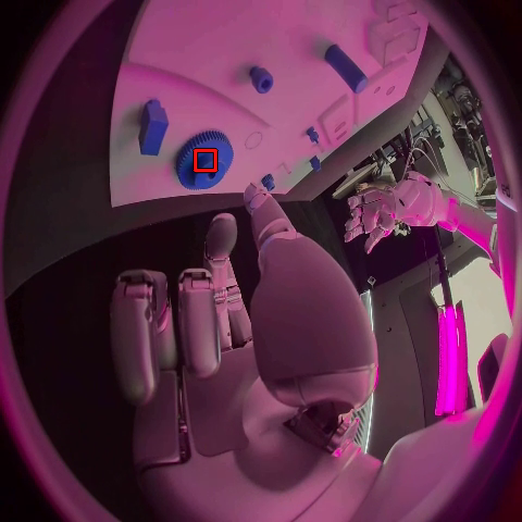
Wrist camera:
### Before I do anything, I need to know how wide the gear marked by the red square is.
57 millimeters

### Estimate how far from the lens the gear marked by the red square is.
117 millimeters

